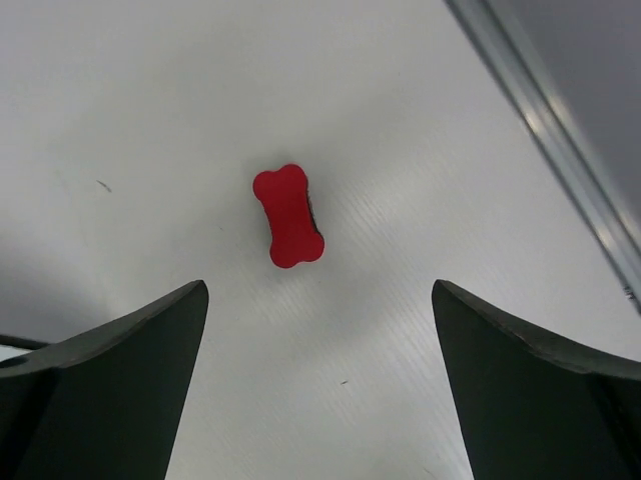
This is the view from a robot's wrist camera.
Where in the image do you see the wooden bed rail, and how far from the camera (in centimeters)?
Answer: not in view
What's the camera depth reading for the block? Measure in centimeters. Roughly is fine.
Answer: 29 centimetres
I'm wondering how far pixel (x=439, y=164) is from pixel (x=188, y=420). Measure in centimeters. Roughly is fine.
Answer: 29 centimetres
Tell me how far into the scene pixel (x=42, y=285) sits, measured from the camera. Measure in centimeters. Roughly is fine.
Answer: 32 centimetres
Give me the depth of the metal frame rail seen at (x=561, y=130). Measure in centimeters. Roughly is fine.
Answer: 30 centimetres
